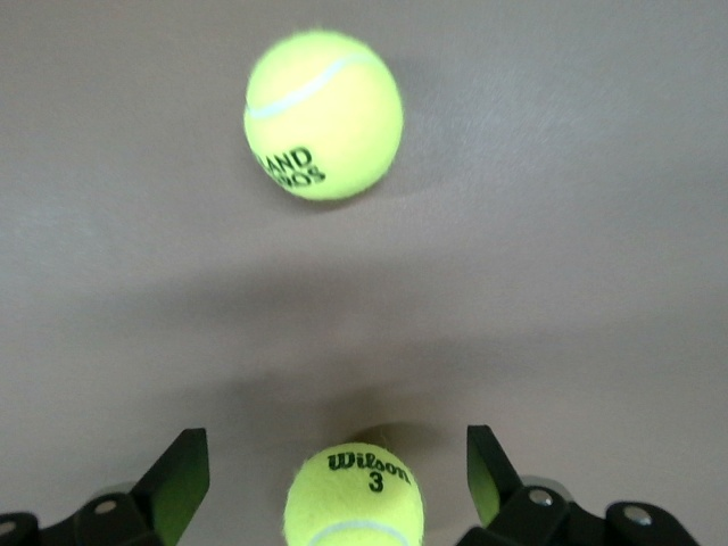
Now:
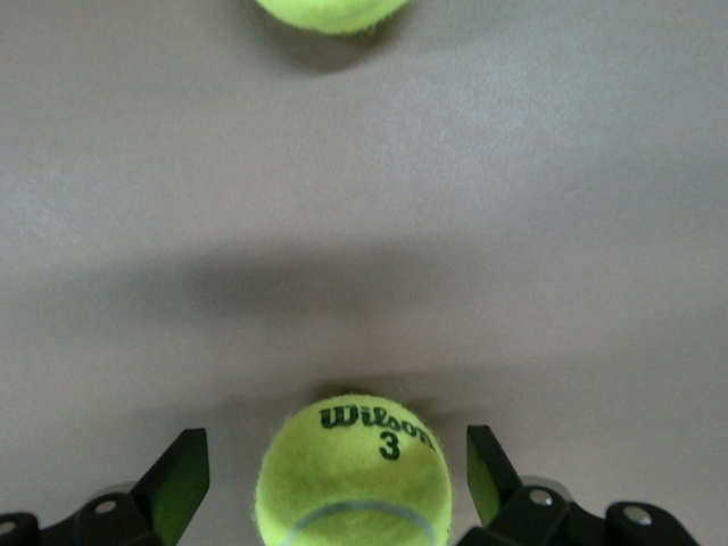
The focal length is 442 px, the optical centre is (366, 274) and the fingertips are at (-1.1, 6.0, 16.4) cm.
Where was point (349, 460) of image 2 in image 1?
[347, 493]
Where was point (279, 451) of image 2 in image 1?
[299, 486]
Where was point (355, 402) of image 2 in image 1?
[353, 449]
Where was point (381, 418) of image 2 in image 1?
[371, 461]
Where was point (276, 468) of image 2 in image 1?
[298, 499]
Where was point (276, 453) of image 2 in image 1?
[298, 488]
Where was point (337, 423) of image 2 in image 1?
[339, 466]
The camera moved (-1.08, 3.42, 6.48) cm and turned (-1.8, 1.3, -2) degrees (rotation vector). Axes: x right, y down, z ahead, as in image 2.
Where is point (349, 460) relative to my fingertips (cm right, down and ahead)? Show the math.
Match in image 1: (347, 493)
Lens distortion: small
Without the rotation = (347, 493) rotated by (1.8, -1.3, 2) degrees = (330, 475)
Parallax in x = 330 - 349 = -19 px
Pixels from centre = 330 - 366 = -36 px
Depth = (focal length · move right - pixels from centre · move ahead) / parallax = (442 · (-1.08) - (-36) · 6.48) / (-19) = (-477.36 - (-233.28)) / (-19) = -244.08 / (-19) = 12.8 cm
Right of the camera = (x - centre x) · depth / focal length = (349 - 366) · 12.8 / 442 = -0.5 cm
Down from the camera = (y - centre y) · depth / focal length = (460 - 274) · 12.8 / 442 = 5.4 cm
From the fingertips = (right, down, depth) - fingertips = (-0.5, 5.4, 12.8) - (-1.1, 6.0, 16.4) = (0.6, -0.6, -3.6) cm
Between the fingers? maybe
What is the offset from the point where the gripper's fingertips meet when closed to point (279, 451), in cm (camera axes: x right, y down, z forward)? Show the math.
Match in image 1: (299, 486)
Lens distortion: small, but the shift is too small to rely on once the turn is undone
Depth ≈ 14.9 cm
Right of the camera = (x - centre x) · depth / focal length = (279 - 366) · 14.9 / 442 = -2.9 cm
Down from the camera = (y - centre y) · depth / focal length = (451 - 274) · 14.9 / 442 = 6.0 cm
From the fingertips = (right, down, depth) - fingertips = (-2.9, 6.0, 14.9) - (-1.1, 6.0, 16.4) = (-1.8, 0.0, -1.5) cm
Between the fingers? yes
